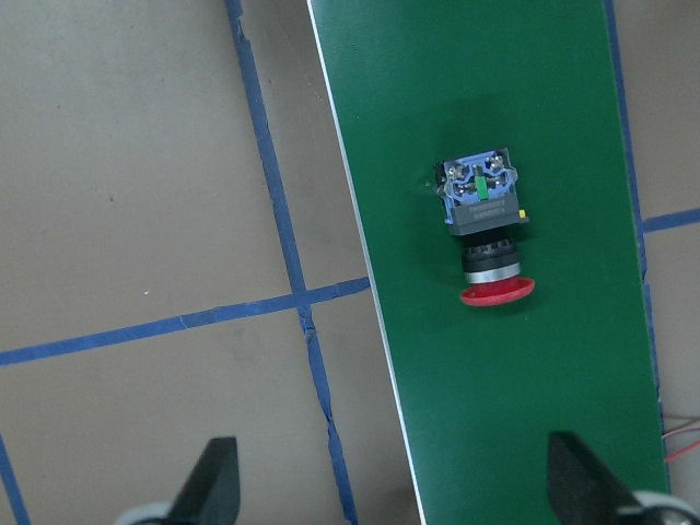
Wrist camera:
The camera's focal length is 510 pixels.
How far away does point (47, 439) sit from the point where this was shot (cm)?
36.6 cm
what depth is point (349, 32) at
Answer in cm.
26.3 cm
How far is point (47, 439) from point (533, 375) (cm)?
34.2 cm
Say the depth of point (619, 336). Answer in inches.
11.4 in
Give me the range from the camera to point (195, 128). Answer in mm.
336 mm
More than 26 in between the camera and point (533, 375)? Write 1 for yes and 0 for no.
0
